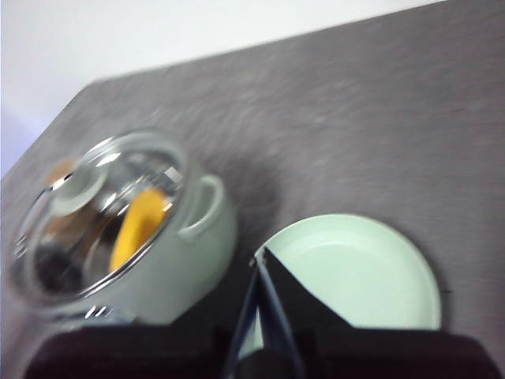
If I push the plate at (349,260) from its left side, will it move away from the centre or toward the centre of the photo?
away from the centre
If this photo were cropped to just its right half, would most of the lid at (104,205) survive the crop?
no
